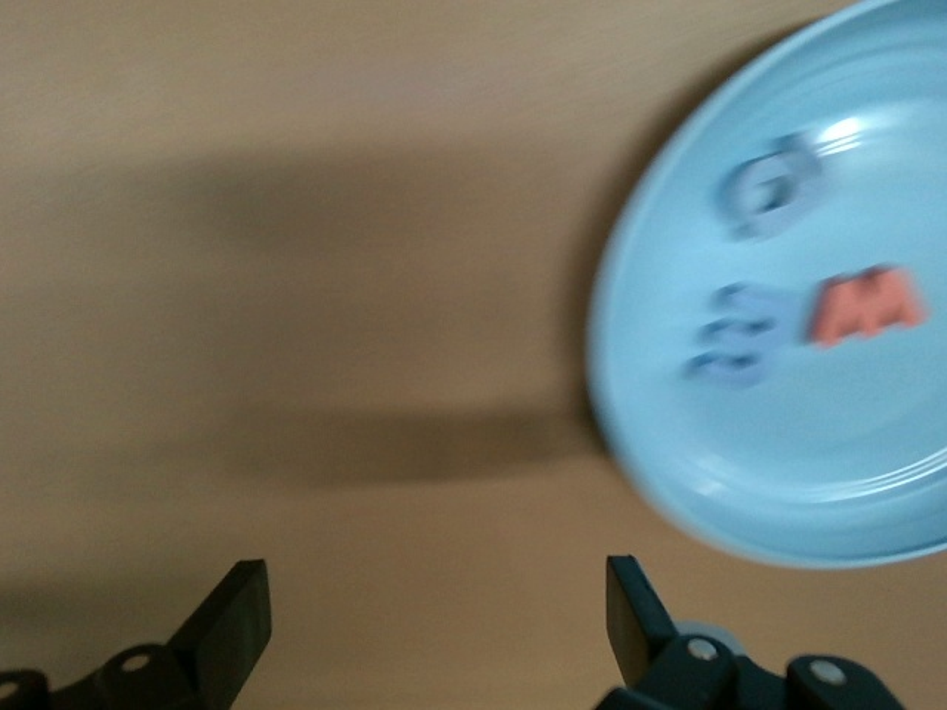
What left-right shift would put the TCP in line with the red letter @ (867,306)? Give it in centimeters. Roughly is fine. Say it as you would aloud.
fifteen centimetres right
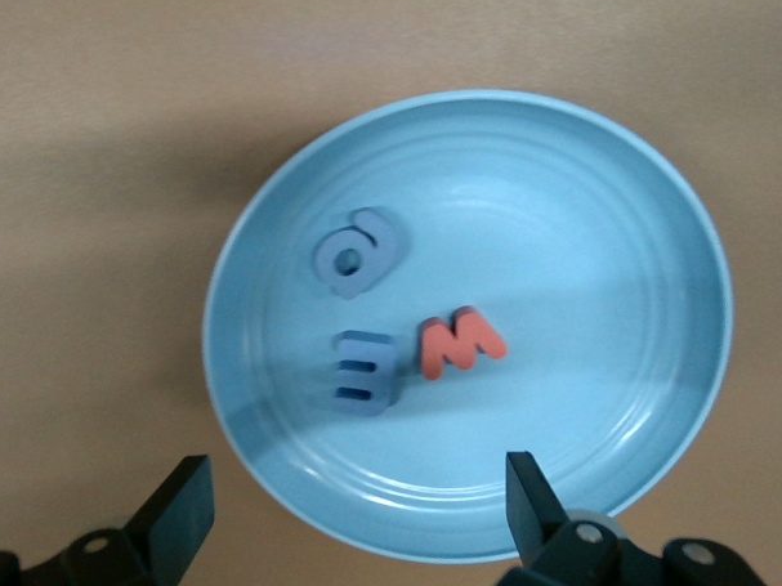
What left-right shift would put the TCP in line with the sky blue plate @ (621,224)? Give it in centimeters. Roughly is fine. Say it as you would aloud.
ten centimetres right
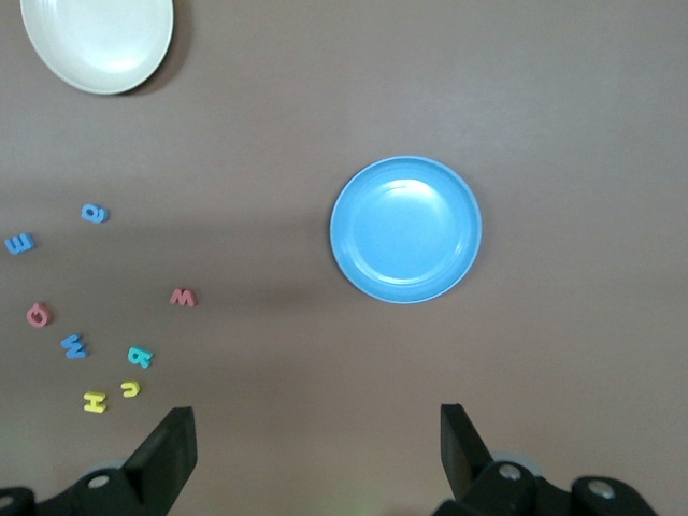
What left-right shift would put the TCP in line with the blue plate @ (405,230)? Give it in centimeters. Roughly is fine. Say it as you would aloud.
ten centimetres right
